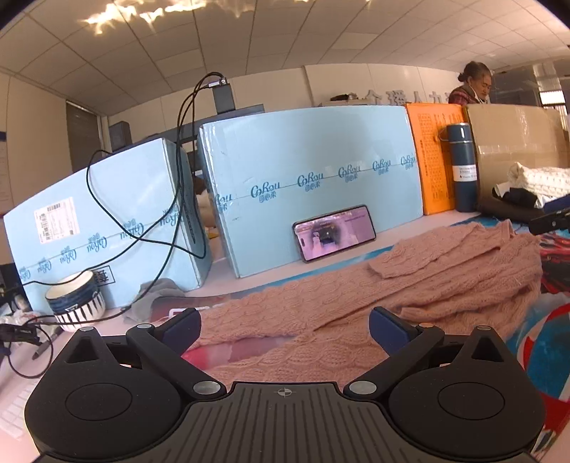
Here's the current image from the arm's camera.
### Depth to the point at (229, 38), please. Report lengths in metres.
2.35 metres

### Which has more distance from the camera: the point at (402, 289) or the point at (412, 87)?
the point at (412, 87)

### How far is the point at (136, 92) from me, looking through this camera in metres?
2.95 metres

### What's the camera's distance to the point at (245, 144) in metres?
0.43 metres

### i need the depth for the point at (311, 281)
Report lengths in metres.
0.36 metres

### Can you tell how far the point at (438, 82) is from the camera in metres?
3.95 metres

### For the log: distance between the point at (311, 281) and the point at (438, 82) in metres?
5.76 metres

